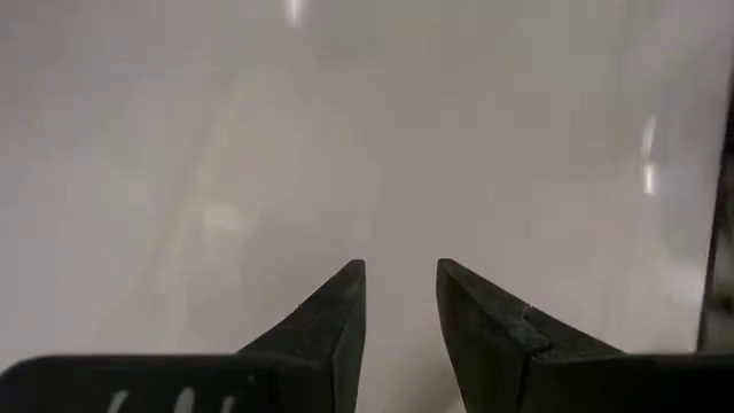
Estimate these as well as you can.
> camera to the point at <525, 63> distance pls
Use metres.
0.275 metres
> whats closer to the camera the point at <70, 166> or the point at <393, 67>
the point at <70, 166>
> am i right that the point at <362, 146> is further from camera than the point at <580, 197>
Write 1 for yes and 0 for no.
0
